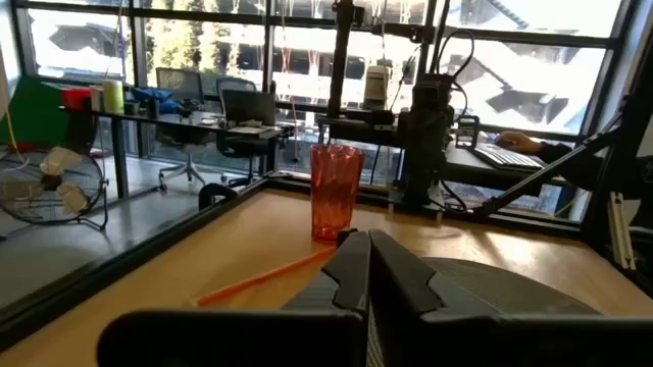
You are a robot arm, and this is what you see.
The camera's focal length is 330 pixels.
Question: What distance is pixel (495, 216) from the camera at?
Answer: 68.5 cm.

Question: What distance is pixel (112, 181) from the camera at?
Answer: 227.2 cm.

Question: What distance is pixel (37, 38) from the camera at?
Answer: 307.5 cm.

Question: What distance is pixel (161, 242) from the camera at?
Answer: 49.1 cm.

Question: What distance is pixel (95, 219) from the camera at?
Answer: 190.4 cm.

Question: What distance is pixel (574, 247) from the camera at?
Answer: 62.0 cm.

